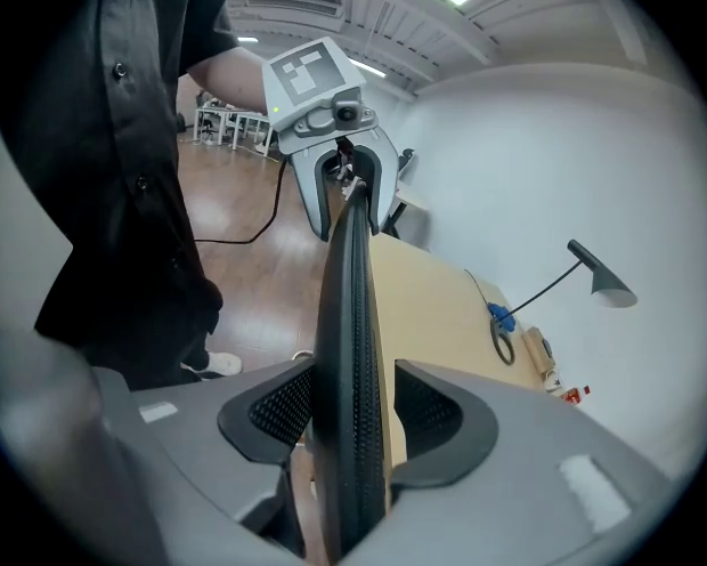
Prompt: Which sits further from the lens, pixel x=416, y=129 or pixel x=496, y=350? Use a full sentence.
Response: Out of pixel x=496, y=350 and pixel x=416, y=129, the one further from the camera is pixel x=416, y=129.

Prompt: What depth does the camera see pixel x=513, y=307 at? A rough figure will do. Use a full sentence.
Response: The picture puts pixel x=513, y=307 at a depth of 85 centimetres.

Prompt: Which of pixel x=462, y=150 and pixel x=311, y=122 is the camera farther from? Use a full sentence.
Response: Ranking pixel x=462, y=150 and pixel x=311, y=122 by depth, the farther comes out as pixel x=462, y=150.

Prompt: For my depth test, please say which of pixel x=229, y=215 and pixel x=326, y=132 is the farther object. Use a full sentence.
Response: Comparing pixel x=229, y=215 with pixel x=326, y=132, the object at greater depth is pixel x=229, y=215.

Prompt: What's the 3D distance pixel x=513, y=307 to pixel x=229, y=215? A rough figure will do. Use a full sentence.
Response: The distance separating pixel x=513, y=307 and pixel x=229, y=215 is roughly 243 centimetres.

